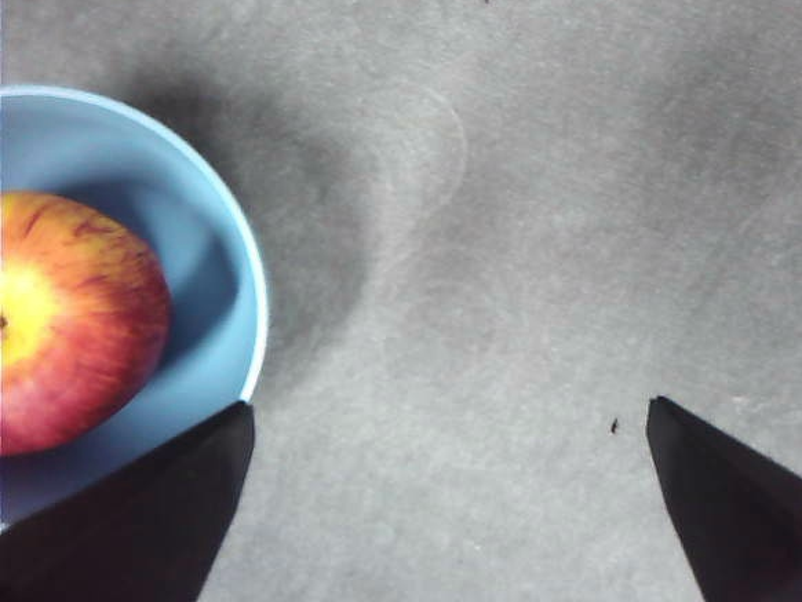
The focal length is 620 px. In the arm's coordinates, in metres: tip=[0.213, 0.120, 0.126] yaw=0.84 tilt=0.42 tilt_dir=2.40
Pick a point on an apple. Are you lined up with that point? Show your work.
Apple: at (84, 291)
Spot straight below the gripper: (450, 362)
Gap right in the picture ≈ -0.096 m
Gap up in the picture ≈ 0.024 m
Picture right, in the arm's axes = (cos(yaw), sin(yaw)) = (cos(0.84), sin(0.84)) = (0.667, 0.745)
Picture up, in the arm's axes = (-sin(yaw), cos(yaw)) = (-0.745, 0.667)
Move = gap right × picture right + gap up × picture up = -0.096 × (0.667, 0.745) + 0.024 × (-0.745, 0.667) = (-0.082, -0.056) m
Goal = tip + move = (0.213, 0.120) + (-0.082, -0.056) = (0.131, 0.064) m
Distance to move = √((-0.082)² + (-0.056)²) = 0.099 m
Lined up (within 0.02 m)? 0.099 ≥ 0.02, so no
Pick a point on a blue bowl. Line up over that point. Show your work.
Blue bowl: at (80, 146)
Spot straight below the gripper: (450, 362)
Gap right in the picture ≈ -0.119 m
Gap up in the picture ≈ 0.070 m
Picture right, in the arm's axes = (cos(yaw), sin(yaw)) = (cos(0.84), sin(0.84)) = (0.667, 0.745)
Picture up, in the arm's axes = (-sin(yaw), cos(yaw)) = (-0.745, 0.667)
Move = gap right × picture right + gap up × picture up = -0.119 × (0.667, 0.745) + 0.070 × (-0.745, 0.667) = (-0.132, -0.042) m
Goal = tip + move = (0.213, 0.120) + (-0.132, -0.042) = (0.081, 0.078) m
Distance to move = √((-0.132)² + (-0.042)²) = 0.139 m
Lined up before moving (within 0.02 m)? 0.139 ≥ 0.02, so no
